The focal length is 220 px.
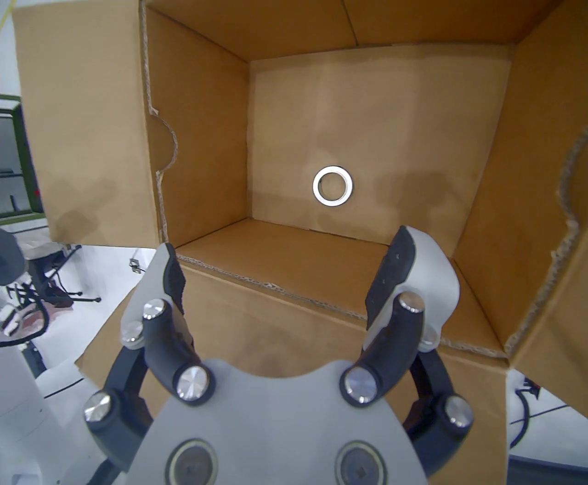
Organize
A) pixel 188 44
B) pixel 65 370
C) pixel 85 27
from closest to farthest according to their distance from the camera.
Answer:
pixel 85 27 < pixel 188 44 < pixel 65 370

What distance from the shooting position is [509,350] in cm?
12.1

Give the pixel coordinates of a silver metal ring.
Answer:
[333,186]

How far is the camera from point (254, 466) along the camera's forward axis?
0.045 meters

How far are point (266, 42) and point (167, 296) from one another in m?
0.271

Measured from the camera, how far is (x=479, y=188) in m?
0.214

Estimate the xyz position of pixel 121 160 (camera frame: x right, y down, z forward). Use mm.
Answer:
(-155, -68, 202)

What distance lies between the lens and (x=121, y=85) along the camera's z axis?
18.0 centimetres

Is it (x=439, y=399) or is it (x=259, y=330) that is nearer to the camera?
(x=439, y=399)

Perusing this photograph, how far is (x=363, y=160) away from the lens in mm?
261

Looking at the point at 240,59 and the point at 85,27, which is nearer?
the point at 85,27

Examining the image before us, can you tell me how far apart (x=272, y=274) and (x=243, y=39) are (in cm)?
24.8

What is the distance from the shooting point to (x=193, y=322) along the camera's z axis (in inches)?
7.31

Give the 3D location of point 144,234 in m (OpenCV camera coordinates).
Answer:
(-0.147, 0.003, 0.228)

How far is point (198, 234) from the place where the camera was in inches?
10.77

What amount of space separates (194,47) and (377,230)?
0.286 metres

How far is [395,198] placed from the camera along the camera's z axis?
258mm

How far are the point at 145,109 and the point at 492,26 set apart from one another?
0.305 meters
